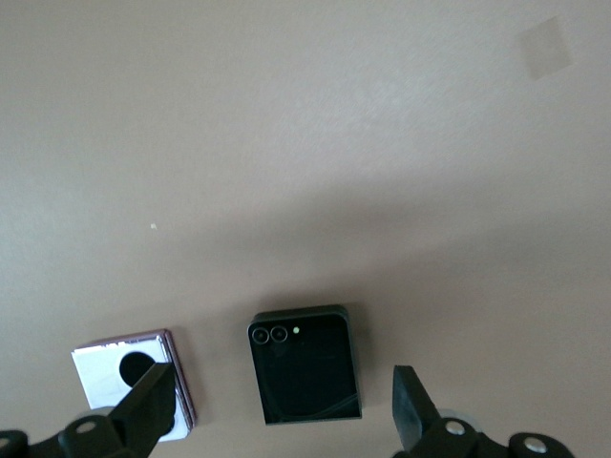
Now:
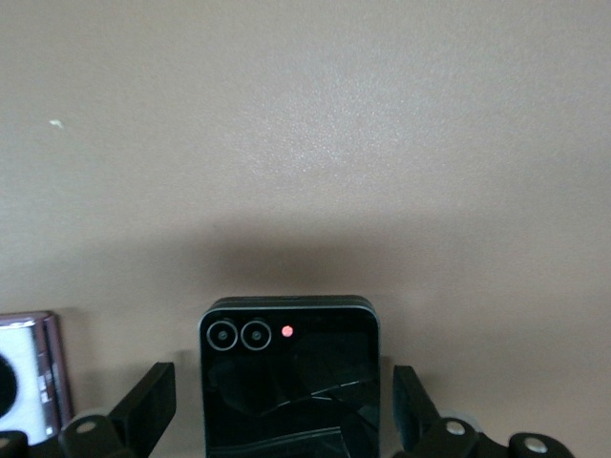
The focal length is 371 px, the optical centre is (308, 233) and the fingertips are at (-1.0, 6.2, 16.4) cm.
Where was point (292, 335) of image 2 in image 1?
[299, 332]
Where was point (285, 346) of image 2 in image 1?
[296, 338]
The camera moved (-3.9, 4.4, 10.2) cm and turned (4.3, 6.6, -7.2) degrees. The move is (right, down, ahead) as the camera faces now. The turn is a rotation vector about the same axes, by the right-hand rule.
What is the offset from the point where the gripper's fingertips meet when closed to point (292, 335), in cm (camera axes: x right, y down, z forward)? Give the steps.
In image 1: (299, 332)
Lens distortion: small
With the camera's turn undone = (299, 332) rotated by (-4.3, -6.6, 7.2) degrees = (241, 359)
Parallax in x = 241 - 292 = -51 px
Pixels from centre = 241 - 308 = -67 px
Depth = (focal length * move right - pixels from centre * move ahead) / parallax = (371 * (-3.9) - (-67) * 10.2) / (-51) = (-1446.9 - (-683.4)) / (-51) = -763.5 / (-51) = 15.0 cm
Right of the camera = (x - centre x) * depth / focal length = (292 - 308) * 15.0 / 371 = -0.6 cm
Down from the camera = (y - centre y) * depth / focal length = (335 - 233) * 15.0 / 371 = 4.1 cm
Offset = (right, down, depth) - fingertips = (-0.6, 4.1, 15.0) - (-1.0, 6.2, 16.4) = (0.4, -2.1, -1.4) cm
Between the fingers? no
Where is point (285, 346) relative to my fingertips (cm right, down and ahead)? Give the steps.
In image 1: (296, 338)
Lens distortion: small
With the camera's turn undone = (296, 338) rotated by (-4.3, -6.6, 7.2) degrees = (237, 365)
Parallax in x = 237 - 285 = -48 px
Pixels from centre = 237 - 308 = -71 px
Depth = (focal length * move right - pixels from centre * move ahead) / parallax = (371 * (-3.9) - (-71) * 10.2) / (-48) = (-1446.9 - (-724.2)) / (-48) = -722.7 / (-48) = 15.1 cm
Right of the camera = (x - centre x) * depth / focal length = (285 - 308) * 15.1 / 371 = -0.9 cm
Down from the camera = (y - centre y) * depth / focal length = (346 - 233) * 15.1 / 371 = 4.6 cm
Offset = (right, down, depth) - fingertips = (-0.9, 4.6, 15.1) - (-1.0, 6.2, 16.4) = (0.1, -1.6, -1.3) cm
Between the fingers? maybe
